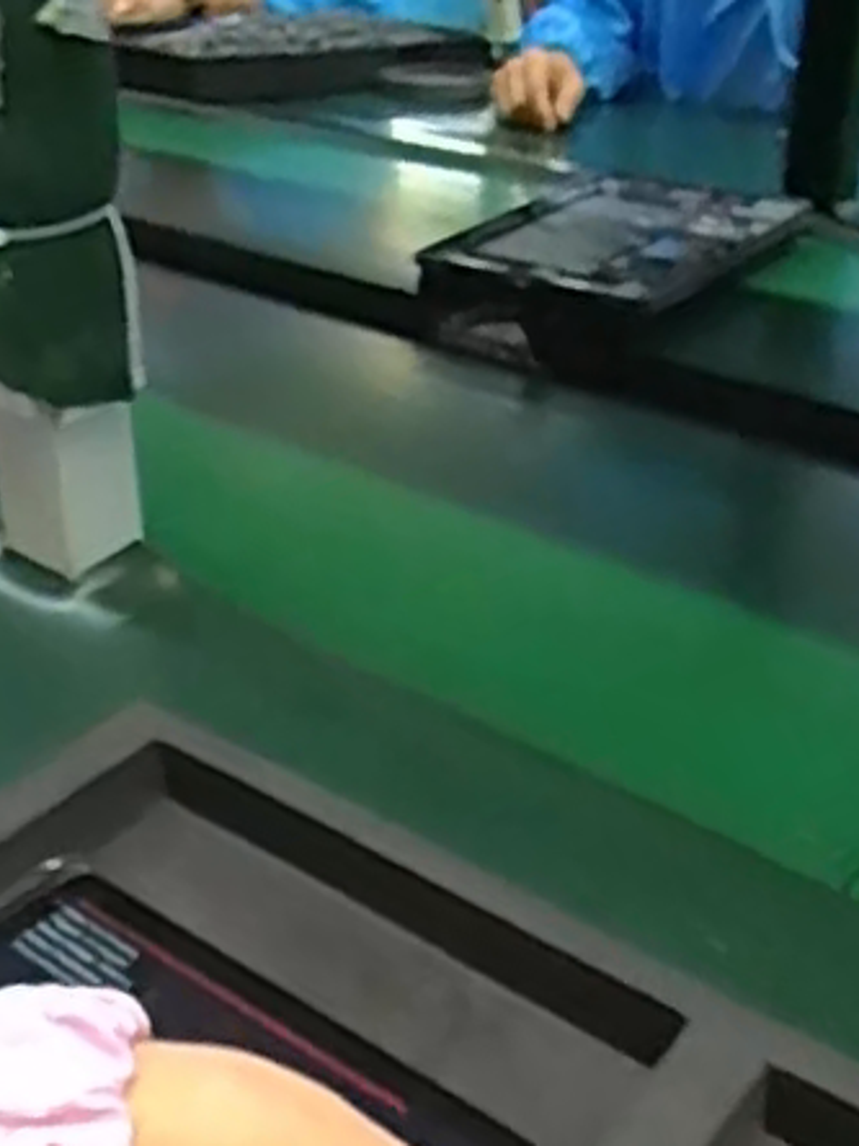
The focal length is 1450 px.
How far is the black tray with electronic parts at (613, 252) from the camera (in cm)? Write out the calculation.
Opposite edges: (420, 289), (810, 208)
Actual size ≈ 26.4 cm
Size in the image = √((810 − 420)² + (289 − 208)²) = 398 px
Depth = focal length × actual size / size in the image = 1450 × 26.4 / 398 = 96.2 cm
